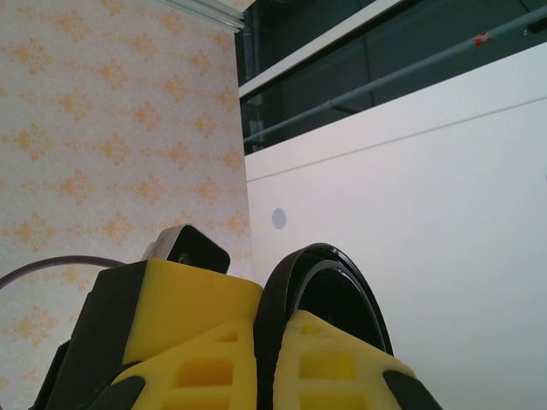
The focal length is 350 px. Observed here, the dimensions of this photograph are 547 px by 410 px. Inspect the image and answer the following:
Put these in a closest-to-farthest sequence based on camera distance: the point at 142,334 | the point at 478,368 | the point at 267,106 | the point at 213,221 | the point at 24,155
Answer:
the point at 142,334 < the point at 24,155 < the point at 213,221 < the point at 478,368 < the point at 267,106

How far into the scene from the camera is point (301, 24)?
318.0cm

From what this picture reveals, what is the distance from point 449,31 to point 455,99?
903 millimetres

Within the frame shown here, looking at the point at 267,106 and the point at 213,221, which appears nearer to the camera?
the point at 213,221

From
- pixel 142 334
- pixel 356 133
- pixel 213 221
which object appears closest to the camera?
pixel 142 334

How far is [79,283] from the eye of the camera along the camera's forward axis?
564 millimetres

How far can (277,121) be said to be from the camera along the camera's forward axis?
316.7 cm

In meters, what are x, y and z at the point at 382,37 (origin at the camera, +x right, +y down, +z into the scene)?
(0.798, -1.224, 2.502)

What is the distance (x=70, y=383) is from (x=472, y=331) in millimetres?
1710

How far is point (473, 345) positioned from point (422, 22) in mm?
2012

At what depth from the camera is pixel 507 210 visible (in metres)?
1.395

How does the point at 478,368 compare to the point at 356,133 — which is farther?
the point at 356,133

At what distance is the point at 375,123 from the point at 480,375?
4.147 ft

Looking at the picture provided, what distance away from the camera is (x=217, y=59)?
0.775 meters

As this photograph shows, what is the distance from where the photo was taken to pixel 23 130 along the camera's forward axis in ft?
1.724

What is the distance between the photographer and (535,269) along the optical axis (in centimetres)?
131.8

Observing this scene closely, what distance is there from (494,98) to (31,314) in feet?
5.659

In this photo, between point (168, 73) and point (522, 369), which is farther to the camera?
point (522, 369)

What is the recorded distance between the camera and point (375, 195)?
71.31 inches

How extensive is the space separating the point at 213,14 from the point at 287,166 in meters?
1.540

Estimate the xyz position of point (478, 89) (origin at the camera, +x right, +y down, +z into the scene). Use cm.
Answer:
(89.7, -50.6, 150.6)

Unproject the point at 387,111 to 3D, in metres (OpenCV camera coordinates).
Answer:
(0.596, -0.490, 1.805)

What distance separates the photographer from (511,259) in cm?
137.3
